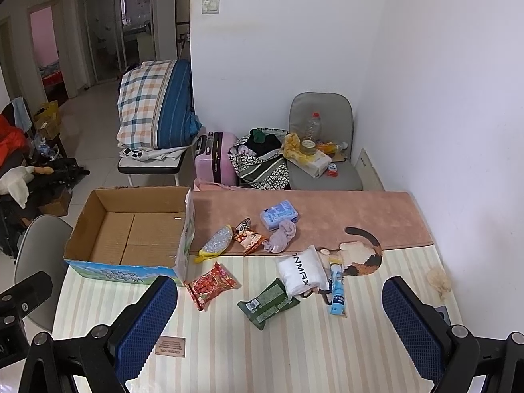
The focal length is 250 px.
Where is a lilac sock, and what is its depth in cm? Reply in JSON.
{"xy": [281, 237], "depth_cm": 63.4}
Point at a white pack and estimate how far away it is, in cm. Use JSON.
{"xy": [301, 273], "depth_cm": 55.0}
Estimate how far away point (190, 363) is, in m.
0.406
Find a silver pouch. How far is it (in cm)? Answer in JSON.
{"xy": [216, 244], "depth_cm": 59.9}
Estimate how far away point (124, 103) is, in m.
1.196
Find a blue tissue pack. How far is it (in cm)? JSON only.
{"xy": [279, 213], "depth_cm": 66.7}
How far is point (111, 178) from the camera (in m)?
1.769
